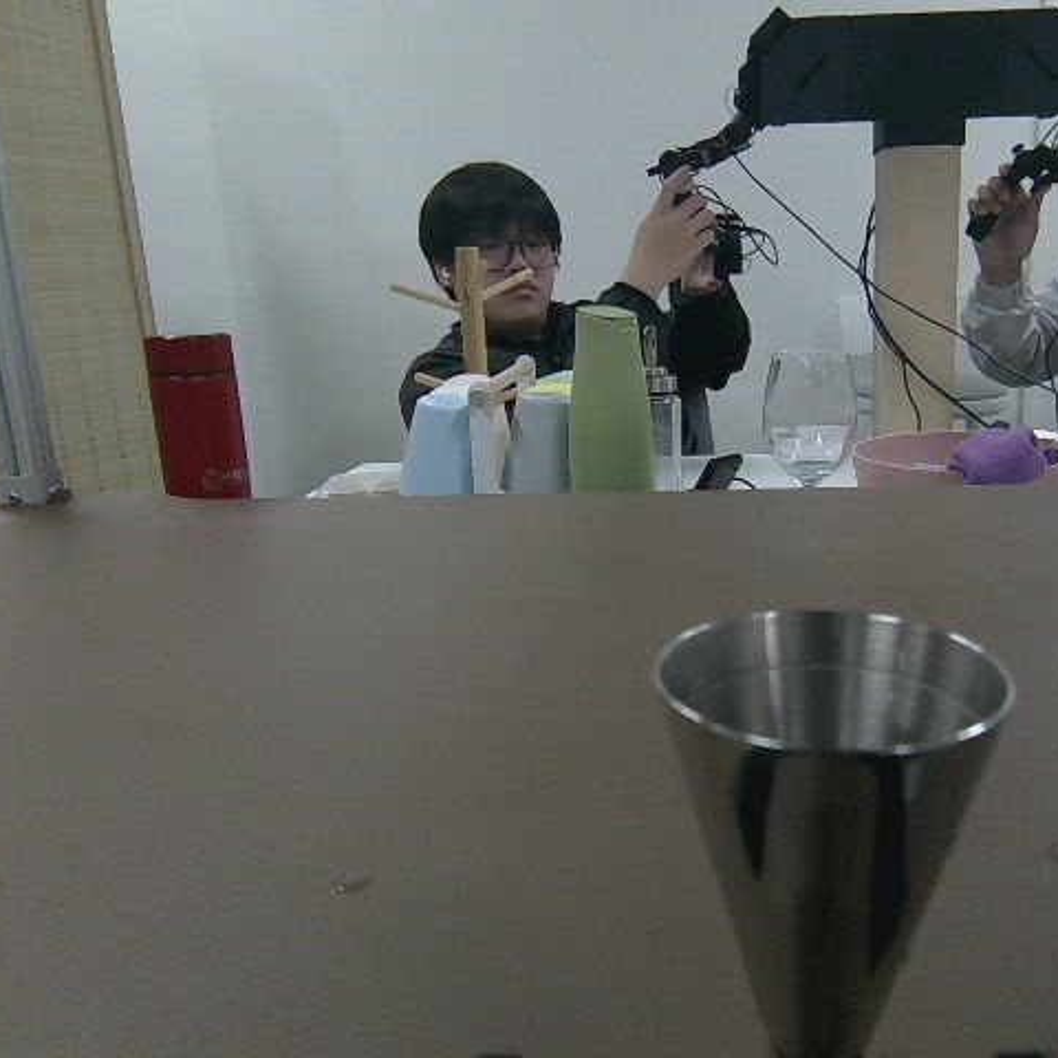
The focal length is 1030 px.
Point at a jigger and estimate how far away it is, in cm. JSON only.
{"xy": [810, 843], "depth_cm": 12.5}
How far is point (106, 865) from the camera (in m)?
0.305
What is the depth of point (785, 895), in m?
0.132
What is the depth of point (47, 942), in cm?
27.0
